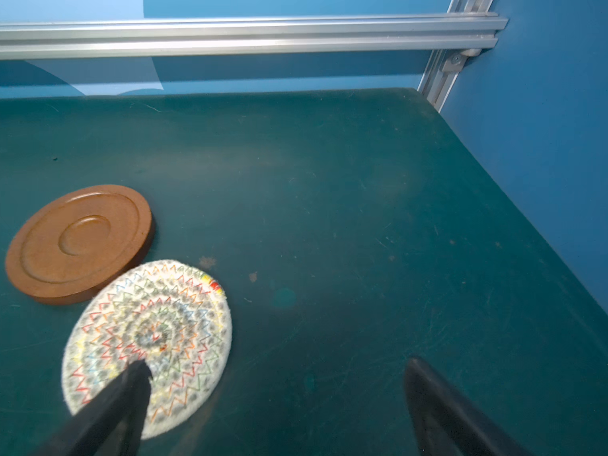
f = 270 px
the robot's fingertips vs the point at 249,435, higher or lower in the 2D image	Higher
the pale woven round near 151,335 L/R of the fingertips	Left
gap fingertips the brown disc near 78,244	0.211 meters
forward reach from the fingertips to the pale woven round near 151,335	0.066 meters
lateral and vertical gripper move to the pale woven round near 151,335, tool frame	0.078 meters to the left, then 0.057 meters down
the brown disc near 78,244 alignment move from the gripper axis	0.160 meters to the left, then 0.031 meters down
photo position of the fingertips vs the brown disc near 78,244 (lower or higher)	Lower
